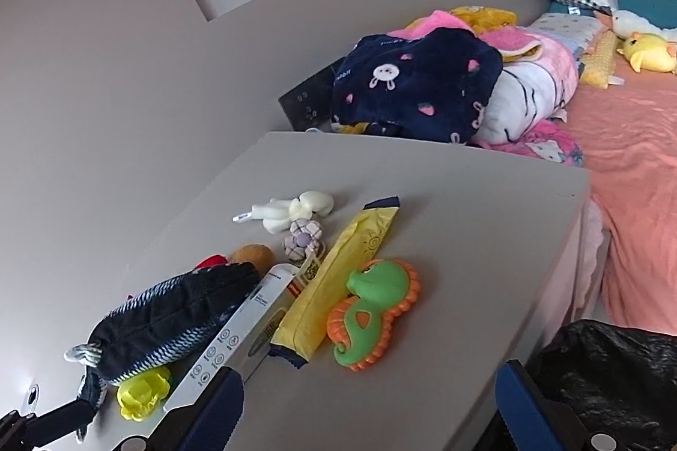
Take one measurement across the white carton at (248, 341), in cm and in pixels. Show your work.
True span ≈ 3.7 cm
Endpoints: (226, 323), (266, 355)
Apparent span = √((266 − 226)² + (355 − 323)²) = 51 px
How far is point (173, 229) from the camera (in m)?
0.460
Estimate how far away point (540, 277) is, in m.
0.223
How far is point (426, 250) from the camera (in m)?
0.272
